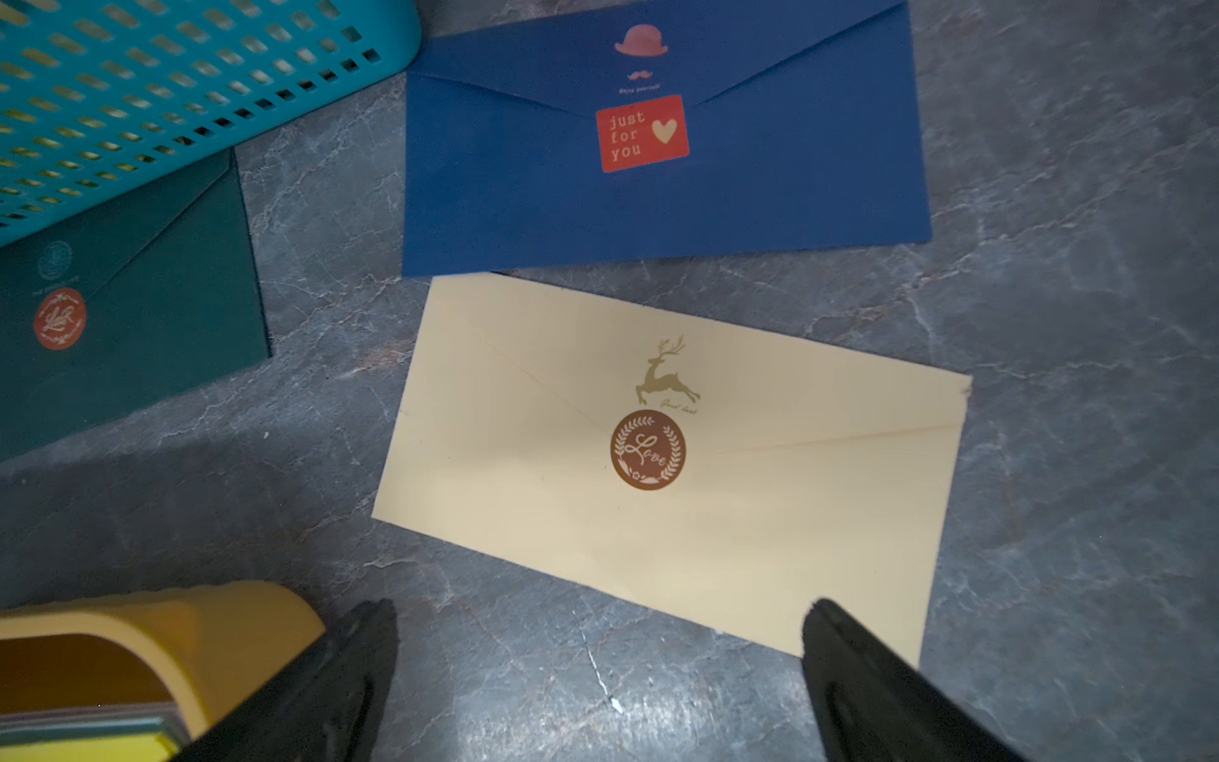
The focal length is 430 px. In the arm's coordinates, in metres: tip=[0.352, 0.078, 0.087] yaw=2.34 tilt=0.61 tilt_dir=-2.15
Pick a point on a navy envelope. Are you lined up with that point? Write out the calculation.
Navy envelope: pixel (660, 205)
Where the gripper would land if lowered straight down: (629, 540)
Error right in the image ≈ 0.013 m
Error up in the image ≈ 0.129 m
Image right, in the arm's axes = (cos(yaw), sin(yaw)) = (cos(2.34), sin(2.34)) = (-0.696, 0.718)
Image up, in the arm's axes = (-sin(yaw), cos(yaw)) = (-0.718, -0.696)
Move = error right × image right + error up × image up = 0.013 × (-0.696, 0.718) + 0.129 × (-0.718, -0.696) = (-0.102, -0.080) m
New position = tip + move = (0.352, 0.078) + (-0.102, -0.080) = (0.250, -0.002) m
Length of the move = √((-0.102)² + (-0.080)²) = 0.130 m
Lined up (within 0.02 m)? 0.130 ≥ 0.02, so no
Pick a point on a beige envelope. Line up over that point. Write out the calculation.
Beige envelope: pixel (660, 528)
Where the gripper would land if lowered straight down: (629, 540)
Error right in the image ≈ 0.013 m
Error up in the image ≈ 0.004 m
Image right, in the arm's axes = (cos(yaw), sin(yaw)) = (cos(2.34), sin(2.34)) = (-0.696, 0.718)
Image up, in the arm's axes = (-sin(yaw), cos(yaw)) = (-0.718, -0.696)
Move = error right × image right + error up × image up = 0.013 × (-0.696, 0.718) + 0.004 × (-0.718, -0.696) = (-0.012, 0.007) m
New position = tip + move = (0.352, 0.078) + (-0.012, 0.007) = (0.340, 0.085) m
Length of the move = √((-0.012)² + 0.007²) = 0.014 m
Lined up before the move (within 0.02 m)? 0.014 < 0.02, so yes
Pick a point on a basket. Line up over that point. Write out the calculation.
Basket: pixel (131, 100)
Where the gripper would land if lowered straight down: (629, 540)
Error right in the image ≈ -0.189 m
Error up in the image ≈ 0.157 m
Image right, in the arm's axes = (cos(yaw), sin(yaw)) = (cos(2.34), sin(2.34)) = (-0.696, 0.718)
Image up, in the arm's axes = (-sin(yaw), cos(yaw)) = (-0.718, -0.696)
Move = error right × image right + error up × image up = -0.189 × (-0.696, 0.718) + 0.157 × (-0.718, -0.696) = (0.019, -0.245) m
New position = tip + move = (0.352, 0.078) + (0.019, -0.245) = (0.371, -0.167) m
Length of the move = √(0.019² + (-0.245)²) = 0.246 m
Lined up before the move (within 0.02 m)? 0.246 ≥ 0.02, so no
